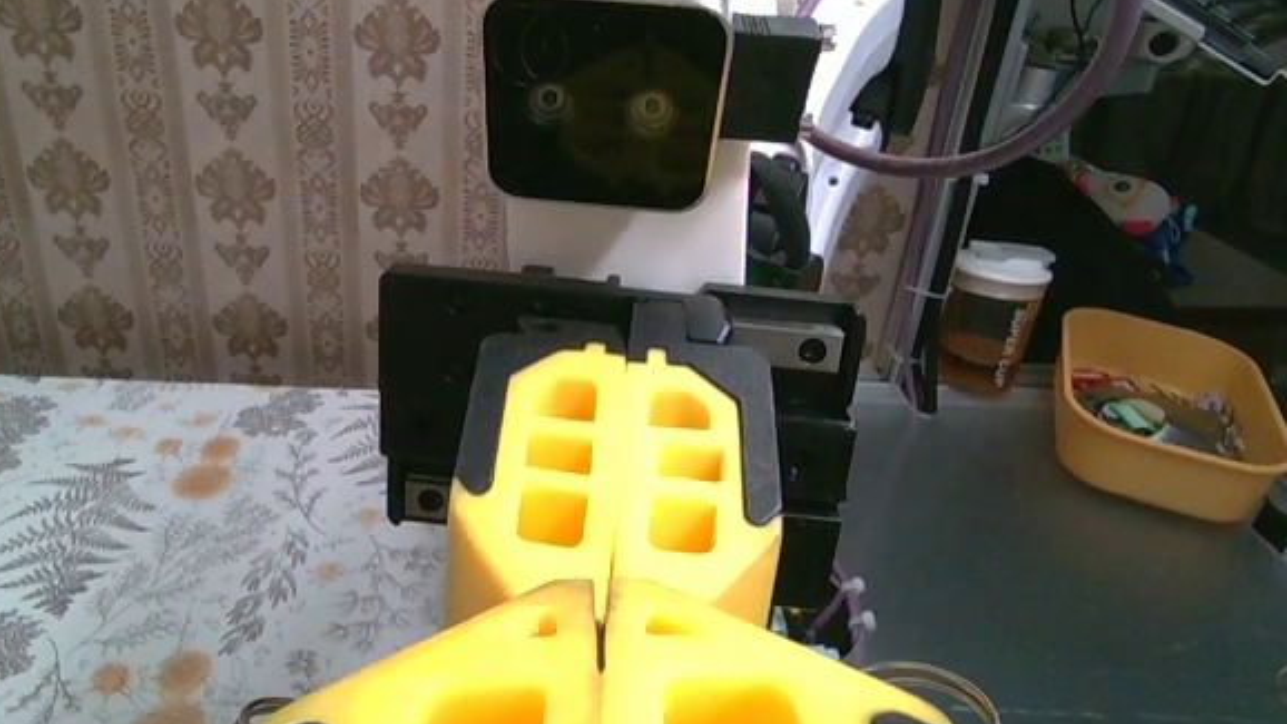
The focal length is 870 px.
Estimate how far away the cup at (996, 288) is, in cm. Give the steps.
Physical size ≈ 11.7 cm
Edges: (969, 361), (1013, 244)
Size in pixels = √((1013 - 969)² + (361 - 244)²) = 125 px
Depth = focal length · physical size / size in pixels = 870 · 11.7 / 125 = 81.4 cm
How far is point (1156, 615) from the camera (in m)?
0.585
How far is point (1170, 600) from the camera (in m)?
0.599
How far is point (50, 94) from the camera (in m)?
0.709
